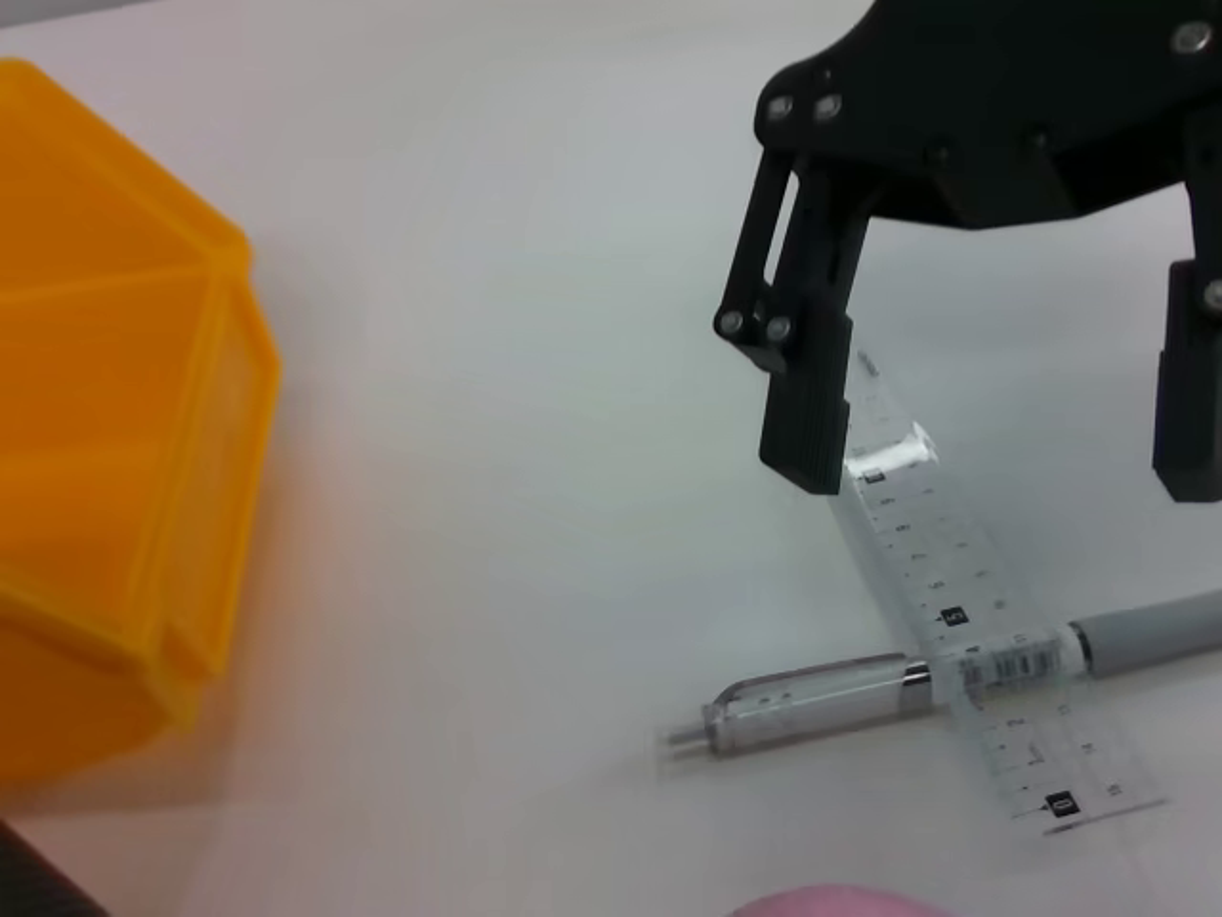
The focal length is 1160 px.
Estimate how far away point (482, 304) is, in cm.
38.6
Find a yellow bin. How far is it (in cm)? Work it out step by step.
Location: (138, 352)
Edge pixels: (139, 151), (139, 742)
Span in the image = 742 − 151 = 591 px
Actual span ≈ 15.0 cm
Depth = focal length × actual span ÷ span in the image = 1160 × 15.0 ÷ 591 = 29.4 cm
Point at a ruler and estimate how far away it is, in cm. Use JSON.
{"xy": [1007, 667], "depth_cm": 25.6}
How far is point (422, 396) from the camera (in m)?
0.359
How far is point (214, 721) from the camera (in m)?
0.289
